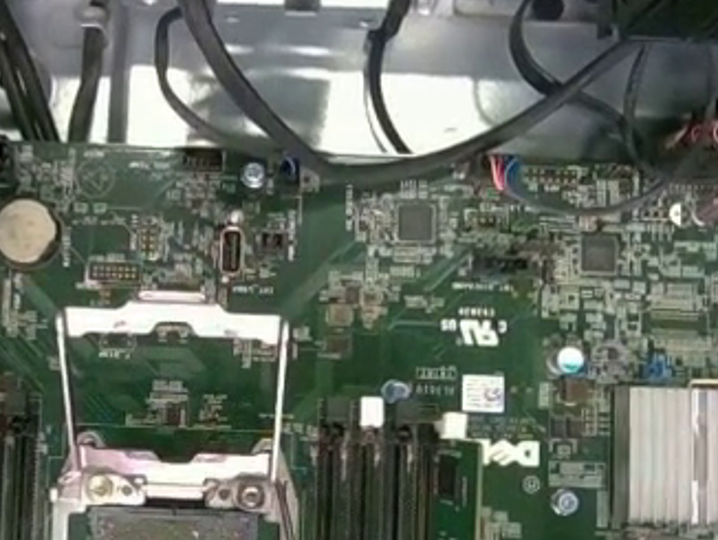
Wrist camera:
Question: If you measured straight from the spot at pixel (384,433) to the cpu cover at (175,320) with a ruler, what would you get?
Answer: About 7.2 cm

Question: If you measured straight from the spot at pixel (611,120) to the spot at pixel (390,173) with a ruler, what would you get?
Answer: About 7.6 cm

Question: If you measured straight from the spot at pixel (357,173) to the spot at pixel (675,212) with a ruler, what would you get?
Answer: About 10.4 cm

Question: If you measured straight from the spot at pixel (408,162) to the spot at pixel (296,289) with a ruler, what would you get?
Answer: About 5.2 cm

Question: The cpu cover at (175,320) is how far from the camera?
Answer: About 26.2 cm

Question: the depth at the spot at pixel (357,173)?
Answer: About 27.2 cm

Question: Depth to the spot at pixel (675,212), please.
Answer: About 29.8 cm

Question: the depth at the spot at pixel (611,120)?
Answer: About 30.0 cm

